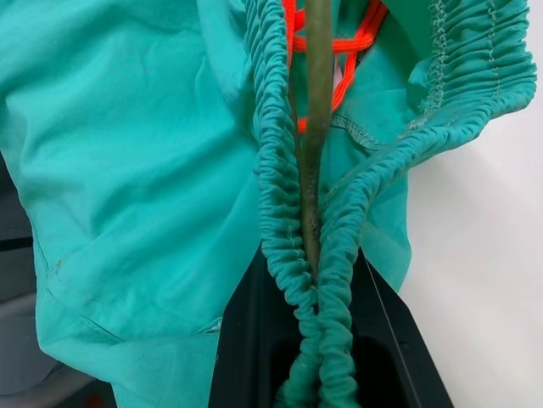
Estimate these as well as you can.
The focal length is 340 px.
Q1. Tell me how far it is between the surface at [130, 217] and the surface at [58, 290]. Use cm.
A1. roughly 3 centimetres

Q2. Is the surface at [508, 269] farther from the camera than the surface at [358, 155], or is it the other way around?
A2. The surface at [508, 269] lies farther out.

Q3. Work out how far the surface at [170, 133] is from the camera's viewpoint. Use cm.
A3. About 13 centimetres.

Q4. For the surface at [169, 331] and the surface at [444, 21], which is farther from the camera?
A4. I'd go with the surface at [169, 331].

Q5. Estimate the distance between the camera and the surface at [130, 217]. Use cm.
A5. Approximately 12 centimetres.

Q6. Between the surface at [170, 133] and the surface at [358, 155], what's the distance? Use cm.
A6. Estimated: 7 centimetres.

